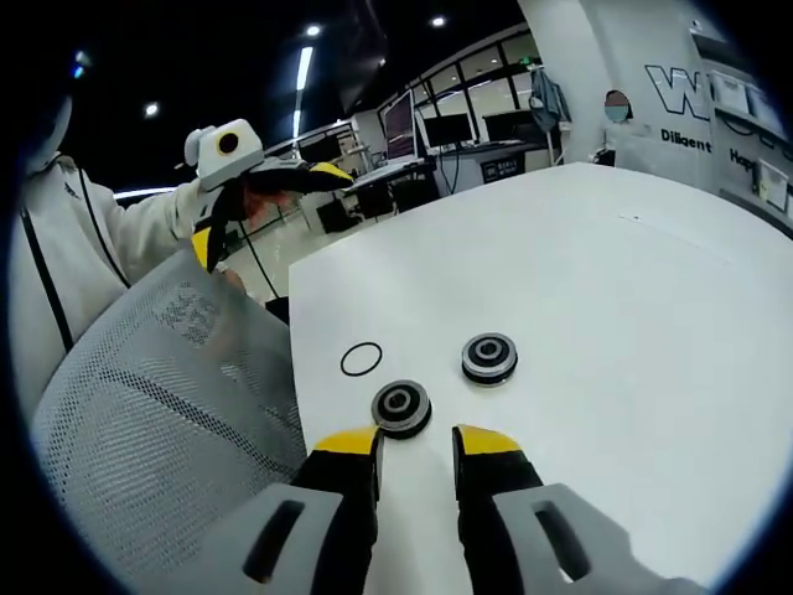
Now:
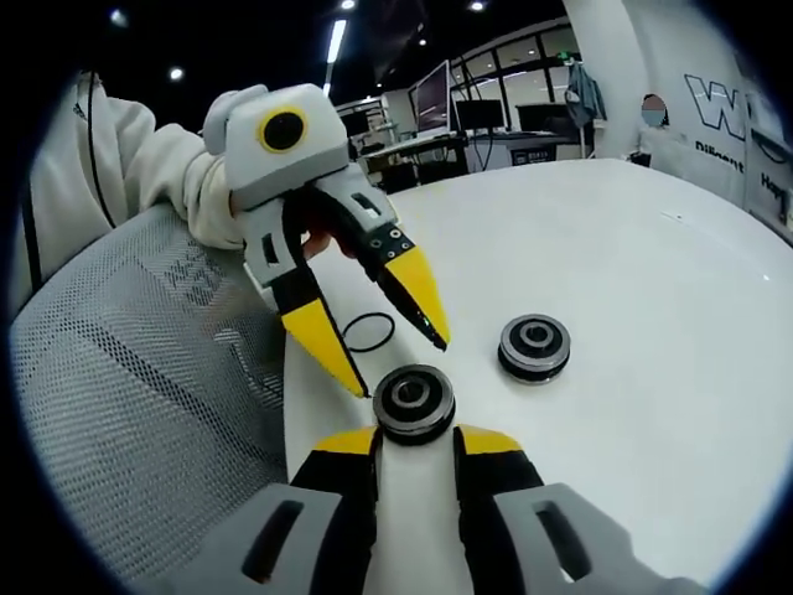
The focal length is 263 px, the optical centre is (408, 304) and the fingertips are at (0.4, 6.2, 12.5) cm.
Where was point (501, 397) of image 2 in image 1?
[466, 398]
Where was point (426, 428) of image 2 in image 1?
[410, 424]
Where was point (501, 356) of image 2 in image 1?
[463, 368]
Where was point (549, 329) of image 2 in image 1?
[498, 343]
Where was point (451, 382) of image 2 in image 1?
[426, 390]
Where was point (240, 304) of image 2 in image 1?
[237, 341]
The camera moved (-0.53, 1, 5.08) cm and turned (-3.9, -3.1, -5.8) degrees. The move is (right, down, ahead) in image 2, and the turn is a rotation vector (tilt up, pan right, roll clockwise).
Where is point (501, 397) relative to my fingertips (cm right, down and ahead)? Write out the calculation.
Same point in image 1: (466, 398)
Lens distortion: too large to triangulate
Depth ≈ 13.1 cm
Right of the camera ≈ 5.1 cm
Down from the camera ≈ 5.1 cm
Offset = (right, down, depth) - fingertips = (5.1, 5.1, 13.1) - (0.4, 6.2, 12.5) = (4.7, -1.1, 0.6) cm
Is that point where the fingertips would close? maybe
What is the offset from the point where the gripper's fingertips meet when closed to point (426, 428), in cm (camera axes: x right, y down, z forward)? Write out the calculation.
Same point in image 1: (410, 424)
Lens distortion: too large to triangulate
Depth ≈ 11.2 cm
Right of the camera ≈ 0.8 cm
Down from the camera ≈ 5.8 cm
Offset = (right, down, depth) - fingertips = (0.8, 5.8, 11.2) - (0.4, 6.2, 12.5) = (0.4, -0.4, -1.3) cm
Is that point where the fingertips would close? yes
